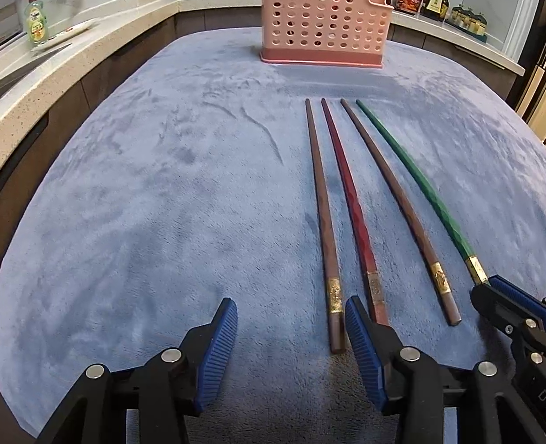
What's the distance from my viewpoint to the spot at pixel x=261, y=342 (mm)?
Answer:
123 millimeters.
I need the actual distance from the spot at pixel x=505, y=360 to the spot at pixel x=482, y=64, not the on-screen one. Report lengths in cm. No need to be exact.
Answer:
110 centimeters.
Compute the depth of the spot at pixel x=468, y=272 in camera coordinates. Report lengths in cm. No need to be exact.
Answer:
14 centimeters.
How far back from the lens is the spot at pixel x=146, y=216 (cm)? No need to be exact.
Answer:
17 centimeters.
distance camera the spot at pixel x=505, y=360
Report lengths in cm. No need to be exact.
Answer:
10 centimeters.
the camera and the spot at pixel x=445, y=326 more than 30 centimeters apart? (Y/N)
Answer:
N.
